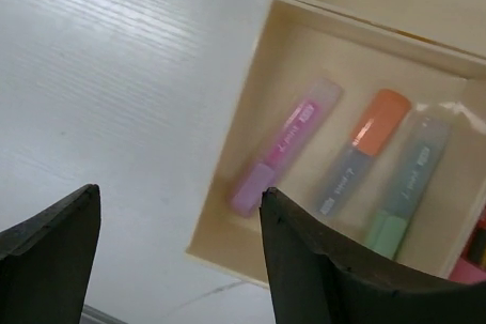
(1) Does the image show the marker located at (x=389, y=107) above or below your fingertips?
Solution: above
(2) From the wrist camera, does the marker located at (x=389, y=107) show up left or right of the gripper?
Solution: right
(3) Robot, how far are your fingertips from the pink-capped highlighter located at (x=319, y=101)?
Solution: ~18.1 cm
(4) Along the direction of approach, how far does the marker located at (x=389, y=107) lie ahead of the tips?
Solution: ~11.9 cm
